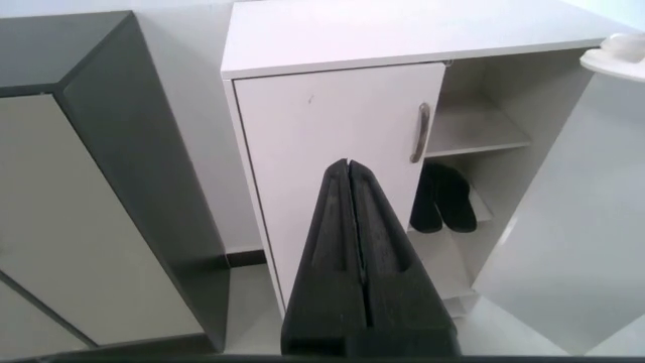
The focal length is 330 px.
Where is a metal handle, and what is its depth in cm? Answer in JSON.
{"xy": [424, 109], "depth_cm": 43.2}
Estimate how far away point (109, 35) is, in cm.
48.2
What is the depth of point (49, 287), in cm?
60.2
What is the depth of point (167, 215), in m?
0.635
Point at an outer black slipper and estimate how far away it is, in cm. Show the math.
Location: (450, 185)
Opposite edges: (435, 201), (469, 194)
Size in pixels = √((469 - 435)² + (201 - 194)²) = 35 px
Real size ≈ 8.6 cm
Depth = focal length · real size / size in pixels = 330 · 8.6 / 35 = 81.1 cm
